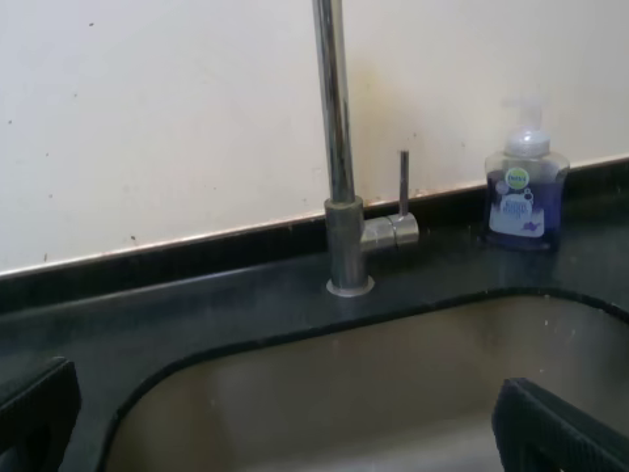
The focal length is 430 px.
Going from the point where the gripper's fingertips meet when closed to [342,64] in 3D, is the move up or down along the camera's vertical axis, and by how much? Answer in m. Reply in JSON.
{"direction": "up", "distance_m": 0.185}

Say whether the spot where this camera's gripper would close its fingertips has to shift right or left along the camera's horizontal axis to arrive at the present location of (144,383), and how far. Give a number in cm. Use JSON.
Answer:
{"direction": "left", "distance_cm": 13.6}

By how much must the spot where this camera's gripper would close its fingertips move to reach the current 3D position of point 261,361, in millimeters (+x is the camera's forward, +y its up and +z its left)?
(291, -78, 43)

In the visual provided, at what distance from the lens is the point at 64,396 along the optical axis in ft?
0.291

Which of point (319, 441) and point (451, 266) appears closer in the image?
point (319, 441)

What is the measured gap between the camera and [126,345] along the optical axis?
0.397 meters

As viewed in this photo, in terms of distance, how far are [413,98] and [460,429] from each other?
36.0 cm

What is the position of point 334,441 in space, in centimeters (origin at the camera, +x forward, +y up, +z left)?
(43.1, -20.6, -2.0)

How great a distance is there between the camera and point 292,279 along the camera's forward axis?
0.474m

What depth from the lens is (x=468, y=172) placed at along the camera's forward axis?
0.552 m

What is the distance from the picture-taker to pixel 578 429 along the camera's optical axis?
77mm

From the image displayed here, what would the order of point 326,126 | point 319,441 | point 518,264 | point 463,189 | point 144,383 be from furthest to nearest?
point 463,189
point 518,264
point 319,441
point 326,126
point 144,383

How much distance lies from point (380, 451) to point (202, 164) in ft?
1.175

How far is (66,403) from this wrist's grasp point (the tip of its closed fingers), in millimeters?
49

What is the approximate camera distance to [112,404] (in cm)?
32.9

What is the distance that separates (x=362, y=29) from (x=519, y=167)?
223 millimetres

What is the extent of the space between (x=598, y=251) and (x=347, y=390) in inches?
11.97

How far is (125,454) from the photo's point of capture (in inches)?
12.20

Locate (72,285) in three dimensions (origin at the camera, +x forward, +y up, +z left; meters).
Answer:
(0.466, -0.056, 0.273)

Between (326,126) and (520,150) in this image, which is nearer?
(326,126)

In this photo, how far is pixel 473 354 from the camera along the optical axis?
43.8cm

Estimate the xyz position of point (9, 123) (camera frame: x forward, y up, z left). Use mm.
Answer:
(409, 113, 305)

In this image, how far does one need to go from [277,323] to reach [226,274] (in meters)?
0.121

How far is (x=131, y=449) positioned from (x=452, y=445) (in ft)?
0.999

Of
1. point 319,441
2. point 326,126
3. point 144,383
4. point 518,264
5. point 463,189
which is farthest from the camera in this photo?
point 463,189

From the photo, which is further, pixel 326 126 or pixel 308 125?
pixel 308 125

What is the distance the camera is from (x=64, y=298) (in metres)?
0.469
